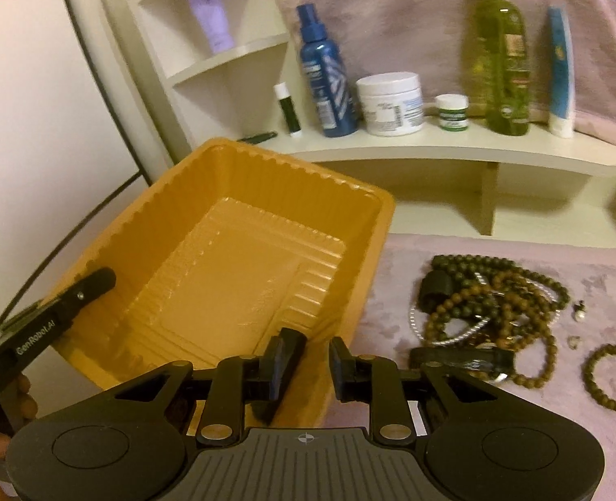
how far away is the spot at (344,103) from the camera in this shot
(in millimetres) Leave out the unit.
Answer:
287
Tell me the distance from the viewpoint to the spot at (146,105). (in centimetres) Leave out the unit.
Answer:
43.5
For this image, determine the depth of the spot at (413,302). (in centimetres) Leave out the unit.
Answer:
24.1
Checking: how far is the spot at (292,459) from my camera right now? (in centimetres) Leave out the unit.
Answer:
4.7
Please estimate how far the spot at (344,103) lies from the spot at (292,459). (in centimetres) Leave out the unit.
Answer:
31.0
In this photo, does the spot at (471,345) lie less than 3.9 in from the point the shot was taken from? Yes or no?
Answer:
No
